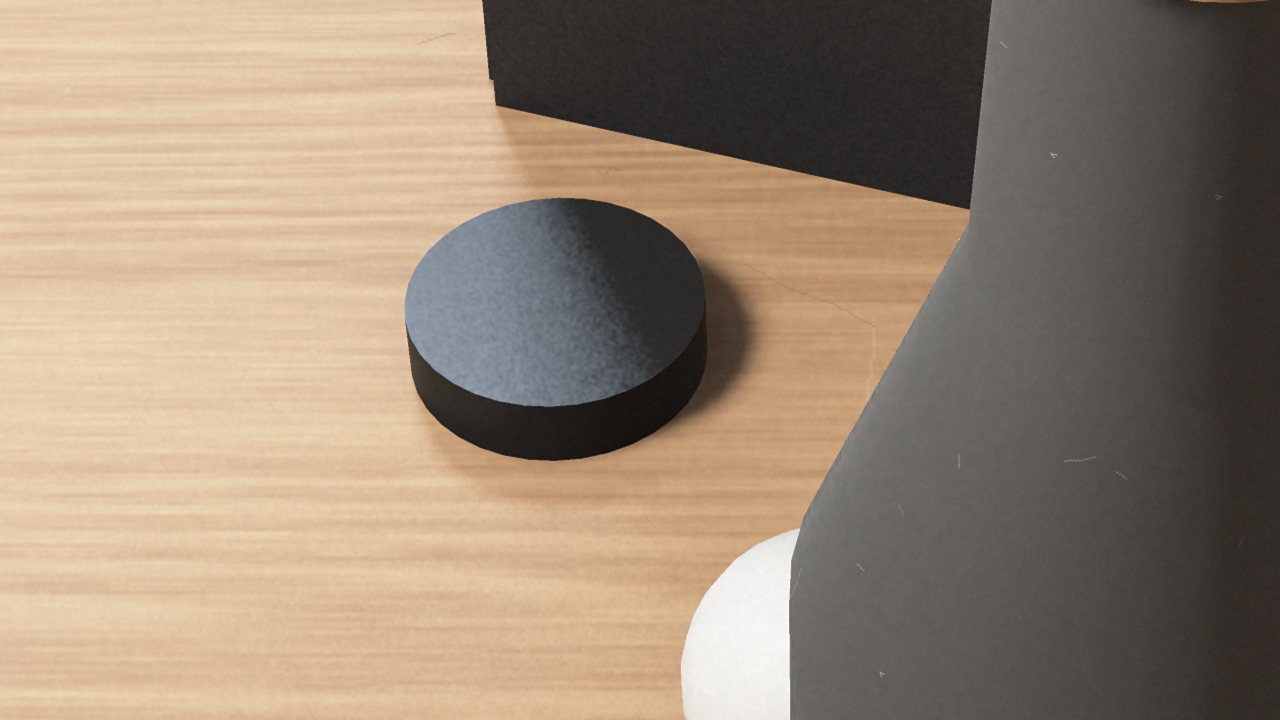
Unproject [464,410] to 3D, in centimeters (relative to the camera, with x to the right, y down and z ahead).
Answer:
(-2.5, 0.7, 49.2)

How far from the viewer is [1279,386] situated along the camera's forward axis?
25.1 cm

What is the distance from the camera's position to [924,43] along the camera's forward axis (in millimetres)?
509

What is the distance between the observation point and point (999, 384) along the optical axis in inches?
10.15

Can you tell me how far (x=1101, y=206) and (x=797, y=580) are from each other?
6.0cm

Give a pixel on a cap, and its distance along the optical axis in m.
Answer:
(556, 328), 0.497 m

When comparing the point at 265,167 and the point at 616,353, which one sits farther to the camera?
the point at 265,167

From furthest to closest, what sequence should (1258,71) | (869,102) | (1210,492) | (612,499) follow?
1. (869,102)
2. (612,499)
3. (1210,492)
4. (1258,71)

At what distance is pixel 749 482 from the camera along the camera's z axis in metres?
0.489

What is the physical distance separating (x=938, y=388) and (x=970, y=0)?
0.797 feet

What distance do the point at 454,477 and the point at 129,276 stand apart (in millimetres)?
68

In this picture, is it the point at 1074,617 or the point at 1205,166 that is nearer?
the point at 1205,166

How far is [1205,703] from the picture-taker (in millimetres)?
261

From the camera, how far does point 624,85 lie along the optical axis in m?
0.537

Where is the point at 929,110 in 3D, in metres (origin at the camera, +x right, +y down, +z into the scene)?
(0.044, -0.038, 0.518)

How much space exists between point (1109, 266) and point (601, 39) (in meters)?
0.294

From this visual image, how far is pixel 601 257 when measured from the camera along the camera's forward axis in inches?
19.97

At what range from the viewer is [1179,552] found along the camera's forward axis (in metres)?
0.256
